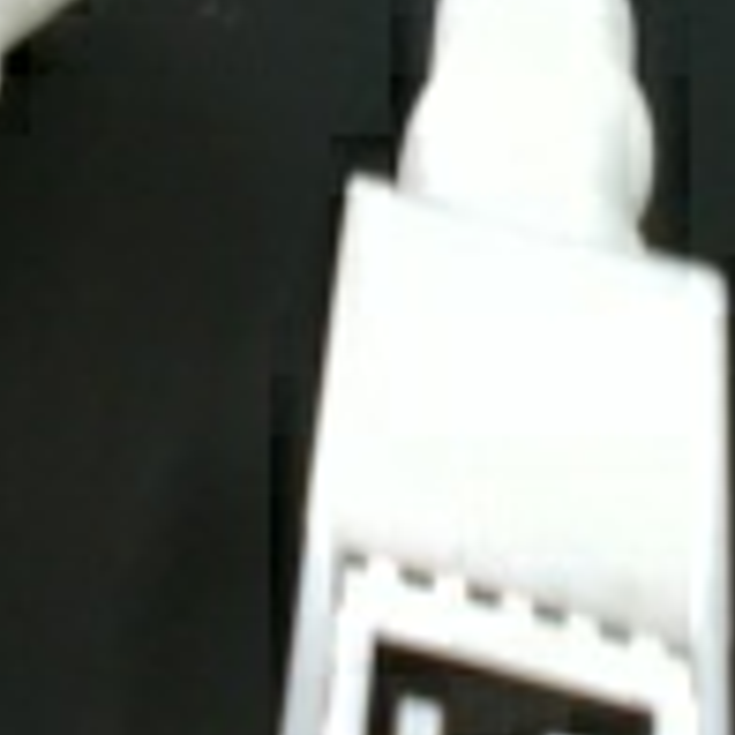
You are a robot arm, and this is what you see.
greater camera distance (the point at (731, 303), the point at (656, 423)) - The point at (731, 303)
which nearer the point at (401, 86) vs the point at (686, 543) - The point at (686, 543)
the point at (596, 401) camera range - 8.9 centimetres
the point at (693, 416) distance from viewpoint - 8.9 centimetres
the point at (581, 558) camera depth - 8.5 centimetres
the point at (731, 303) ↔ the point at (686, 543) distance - 5.1 centimetres
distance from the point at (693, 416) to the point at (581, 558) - 1.1 centimetres
